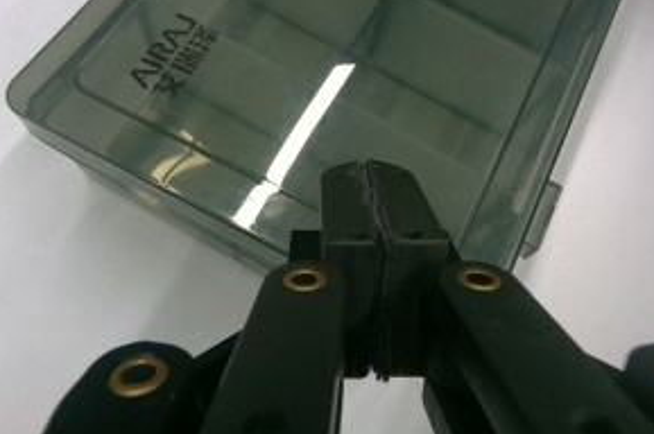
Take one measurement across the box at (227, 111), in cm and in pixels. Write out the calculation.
Real size ~ 15.8 cm
Endpoints: (14, 111), (573, 111)
Size in pixels = 573 - 14 = 559 px
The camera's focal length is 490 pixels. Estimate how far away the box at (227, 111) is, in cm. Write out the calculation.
Distance = focal length * real size / size in pixels = 490 * 15.8 / 559 = 13.8 cm
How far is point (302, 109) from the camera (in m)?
0.143
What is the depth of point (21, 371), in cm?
14.7
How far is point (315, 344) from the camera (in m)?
0.064
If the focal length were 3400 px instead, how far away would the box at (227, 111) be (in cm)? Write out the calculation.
Distance = focal length * real size / size in pixels = 3400 * 15.8 / 559 = 96.1 cm
